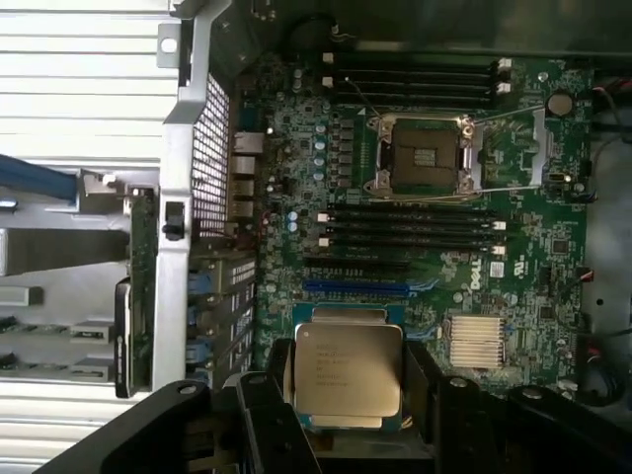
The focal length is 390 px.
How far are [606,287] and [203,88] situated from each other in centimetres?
37.5

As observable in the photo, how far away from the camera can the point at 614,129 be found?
34.9 cm

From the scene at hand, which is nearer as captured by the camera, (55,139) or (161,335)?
(161,335)

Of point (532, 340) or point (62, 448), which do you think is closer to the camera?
point (532, 340)

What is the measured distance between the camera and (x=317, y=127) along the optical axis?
0.338m

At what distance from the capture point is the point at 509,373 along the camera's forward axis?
1.112 ft

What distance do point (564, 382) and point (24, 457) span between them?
510 millimetres

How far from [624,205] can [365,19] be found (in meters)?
0.281

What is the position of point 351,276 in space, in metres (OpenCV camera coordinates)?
(0.032, 0.031, 0.346)

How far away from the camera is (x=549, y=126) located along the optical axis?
337 mm

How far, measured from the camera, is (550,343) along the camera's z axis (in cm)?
33.8

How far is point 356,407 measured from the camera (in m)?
0.133

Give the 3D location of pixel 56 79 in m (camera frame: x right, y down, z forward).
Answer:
(-0.253, -0.159, 0.376)

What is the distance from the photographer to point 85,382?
1.217ft

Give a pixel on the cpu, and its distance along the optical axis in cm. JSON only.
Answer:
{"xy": [347, 368], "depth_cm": 13.3}

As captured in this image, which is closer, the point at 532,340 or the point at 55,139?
the point at 532,340

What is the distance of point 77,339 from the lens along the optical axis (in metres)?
0.347

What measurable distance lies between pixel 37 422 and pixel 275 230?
0.303 meters
